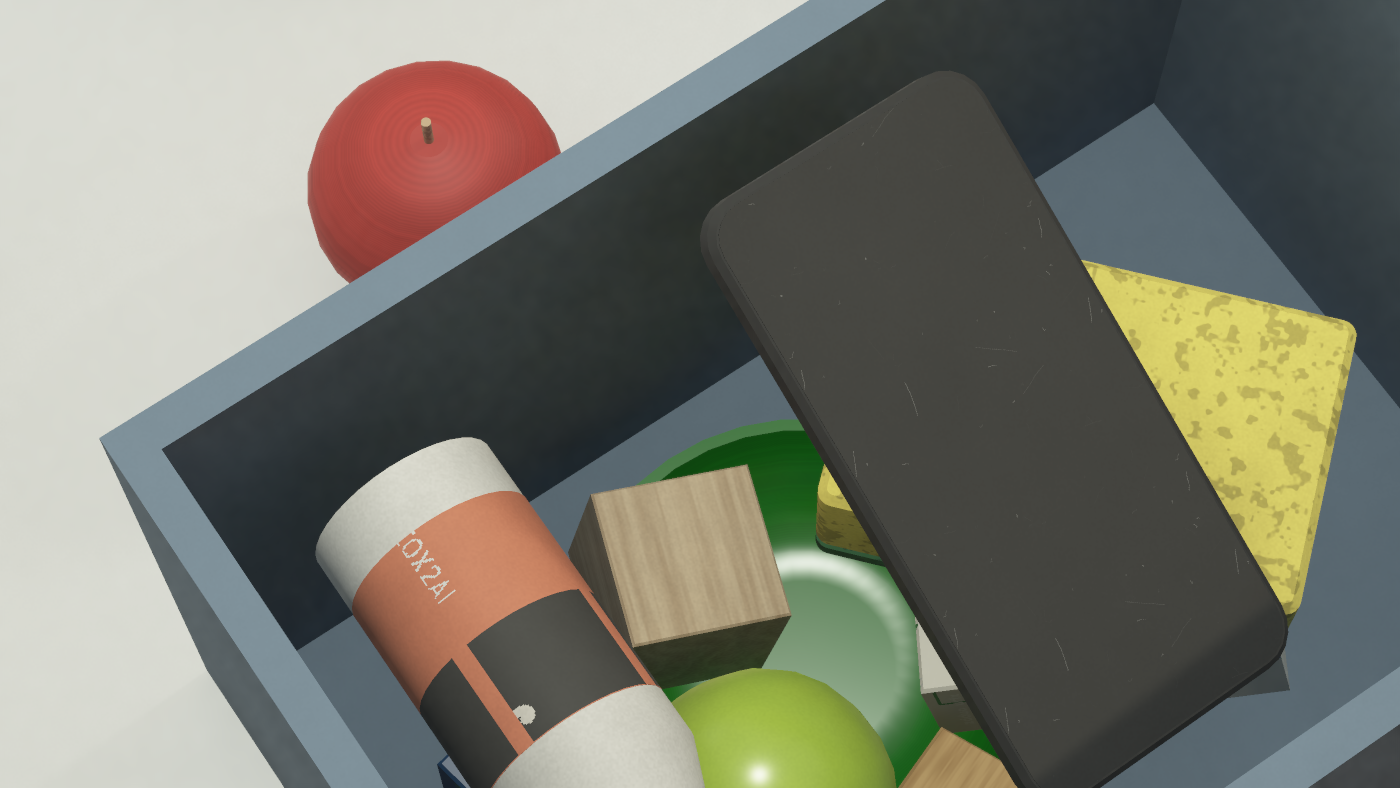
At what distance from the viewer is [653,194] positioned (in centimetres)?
78.0

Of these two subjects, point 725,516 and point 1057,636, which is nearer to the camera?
point 1057,636

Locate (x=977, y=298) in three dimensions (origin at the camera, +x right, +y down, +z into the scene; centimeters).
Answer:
(5.9, -2.0, 74.7)

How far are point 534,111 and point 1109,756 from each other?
0.808ft

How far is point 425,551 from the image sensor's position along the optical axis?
0.734m

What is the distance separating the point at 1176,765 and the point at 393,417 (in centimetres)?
22.2

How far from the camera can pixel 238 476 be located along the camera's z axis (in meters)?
0.770

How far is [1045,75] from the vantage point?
2.862 ft

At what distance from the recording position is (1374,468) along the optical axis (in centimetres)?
90.7

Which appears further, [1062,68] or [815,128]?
[1062,68]

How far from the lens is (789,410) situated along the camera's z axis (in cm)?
91.3

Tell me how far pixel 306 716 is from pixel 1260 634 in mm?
206

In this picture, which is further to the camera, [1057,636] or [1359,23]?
[1359,23]

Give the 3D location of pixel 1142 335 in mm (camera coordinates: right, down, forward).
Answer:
(99, -13, 790)

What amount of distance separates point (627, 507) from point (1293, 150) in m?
0.192

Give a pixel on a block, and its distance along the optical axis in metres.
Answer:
(685, 573), 0.830 metres

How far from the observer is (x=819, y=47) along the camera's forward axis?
76.8 centimetres

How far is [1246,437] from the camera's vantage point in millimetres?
782
